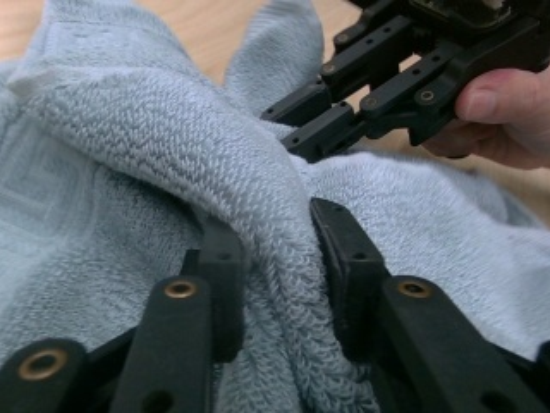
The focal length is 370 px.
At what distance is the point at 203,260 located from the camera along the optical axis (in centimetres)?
7.5

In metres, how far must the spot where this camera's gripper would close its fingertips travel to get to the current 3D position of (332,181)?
0.042

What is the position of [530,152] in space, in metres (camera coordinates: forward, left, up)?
(0.208, -0.134, 0.029)

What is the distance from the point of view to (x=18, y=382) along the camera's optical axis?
49 millimetres

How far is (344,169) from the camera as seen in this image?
0.506 ft

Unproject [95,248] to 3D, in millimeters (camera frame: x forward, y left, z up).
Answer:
(102, 51, -12)

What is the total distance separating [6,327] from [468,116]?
0.180 meters

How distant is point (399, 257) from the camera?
5.05 inches

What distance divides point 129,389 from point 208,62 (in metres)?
0.244

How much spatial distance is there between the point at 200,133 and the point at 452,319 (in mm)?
67

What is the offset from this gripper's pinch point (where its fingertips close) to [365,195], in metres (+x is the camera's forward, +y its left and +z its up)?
(0.029, -0.034, 0.012)

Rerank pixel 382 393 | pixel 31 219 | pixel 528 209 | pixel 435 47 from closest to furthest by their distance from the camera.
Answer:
pixel 382 393 → pixel 31 219 → pixel 435 47 → pixel 528 209

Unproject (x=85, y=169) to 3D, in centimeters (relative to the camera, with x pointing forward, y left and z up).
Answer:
(11.3, 6.0, 1.2)

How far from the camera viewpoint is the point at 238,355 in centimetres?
8.2

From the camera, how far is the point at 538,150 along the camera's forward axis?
0.668ft

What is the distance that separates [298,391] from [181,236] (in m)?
0.053

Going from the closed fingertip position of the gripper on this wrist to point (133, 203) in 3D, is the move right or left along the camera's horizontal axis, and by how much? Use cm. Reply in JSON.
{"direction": "left", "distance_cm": 4.2}

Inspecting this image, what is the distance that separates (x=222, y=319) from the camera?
75 millimetres

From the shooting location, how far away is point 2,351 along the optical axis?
0.081 meters

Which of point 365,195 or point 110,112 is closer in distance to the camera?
point 110,112

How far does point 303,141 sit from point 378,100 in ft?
0.121

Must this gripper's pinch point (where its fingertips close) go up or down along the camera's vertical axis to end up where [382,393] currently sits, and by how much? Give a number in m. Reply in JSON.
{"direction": "down", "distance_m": 0.028}

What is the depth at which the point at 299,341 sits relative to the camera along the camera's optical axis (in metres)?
0.082

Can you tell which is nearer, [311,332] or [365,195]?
[311,332]

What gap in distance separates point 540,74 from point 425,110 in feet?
0.171

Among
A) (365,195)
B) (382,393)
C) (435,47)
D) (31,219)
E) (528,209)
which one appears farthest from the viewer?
(528,209)

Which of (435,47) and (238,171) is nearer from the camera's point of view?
(238,171)
